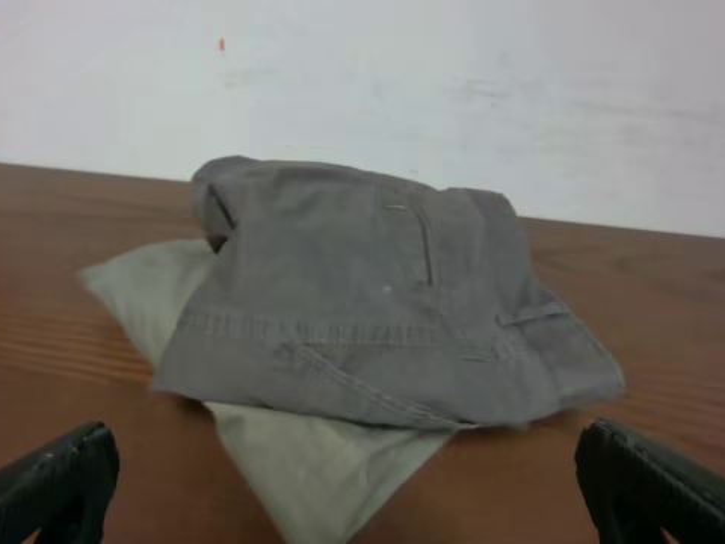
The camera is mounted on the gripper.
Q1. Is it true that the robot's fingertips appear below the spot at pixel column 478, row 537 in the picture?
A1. no

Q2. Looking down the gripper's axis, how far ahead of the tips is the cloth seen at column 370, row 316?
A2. 15.0cm

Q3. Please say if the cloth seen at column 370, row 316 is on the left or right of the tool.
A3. right

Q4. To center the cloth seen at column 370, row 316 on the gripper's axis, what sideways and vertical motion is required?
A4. right: 1.1cm, down: 6.1cm

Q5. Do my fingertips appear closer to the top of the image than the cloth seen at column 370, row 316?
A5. no

